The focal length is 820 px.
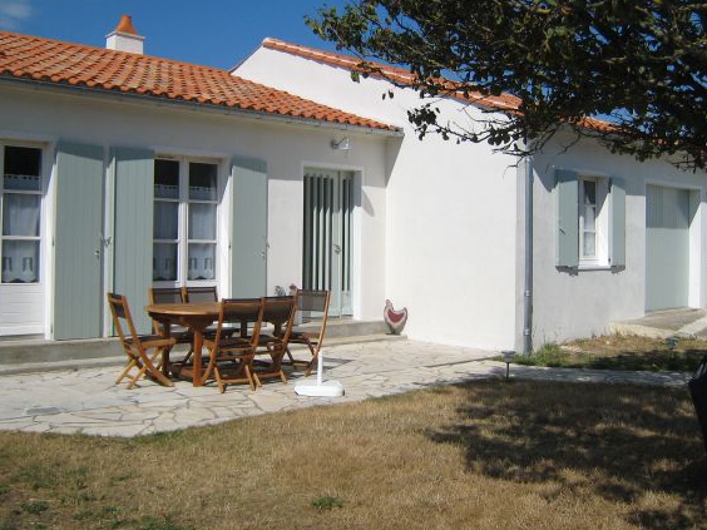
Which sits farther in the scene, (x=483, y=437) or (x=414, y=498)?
(x=483, y=437)

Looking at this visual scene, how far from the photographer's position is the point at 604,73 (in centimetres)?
413

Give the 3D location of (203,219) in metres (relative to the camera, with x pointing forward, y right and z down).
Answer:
(10.83, -1.99, -0.60)

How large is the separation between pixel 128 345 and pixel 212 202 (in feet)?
8.99

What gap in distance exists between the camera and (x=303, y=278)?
39.9ft

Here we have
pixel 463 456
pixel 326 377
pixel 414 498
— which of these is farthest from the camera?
pixel 326 377

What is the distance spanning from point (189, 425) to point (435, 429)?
201cm

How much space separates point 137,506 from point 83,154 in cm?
574

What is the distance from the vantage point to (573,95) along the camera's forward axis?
4.46 metres

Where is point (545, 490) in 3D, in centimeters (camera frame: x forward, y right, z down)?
(516, 120, 141)

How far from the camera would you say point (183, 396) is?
25.8ft

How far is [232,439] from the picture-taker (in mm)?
6271

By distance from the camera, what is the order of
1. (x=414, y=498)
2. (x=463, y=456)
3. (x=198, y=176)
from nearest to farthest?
(x=414, y=498)
(x=463, y=456)
(x=198, y=176)

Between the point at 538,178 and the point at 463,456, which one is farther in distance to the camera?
the point at 538,178

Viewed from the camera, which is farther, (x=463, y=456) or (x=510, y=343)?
(x=510, y=343)

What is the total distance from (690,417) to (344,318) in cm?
613

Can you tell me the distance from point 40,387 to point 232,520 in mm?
4345

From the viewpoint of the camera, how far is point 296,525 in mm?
4550

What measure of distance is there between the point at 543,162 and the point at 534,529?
7755mm

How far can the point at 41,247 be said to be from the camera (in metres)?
9.43

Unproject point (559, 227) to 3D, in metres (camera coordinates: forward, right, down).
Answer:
(11.65, 2.93, -0.54)

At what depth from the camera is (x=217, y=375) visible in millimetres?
8169

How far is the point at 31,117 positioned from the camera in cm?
918
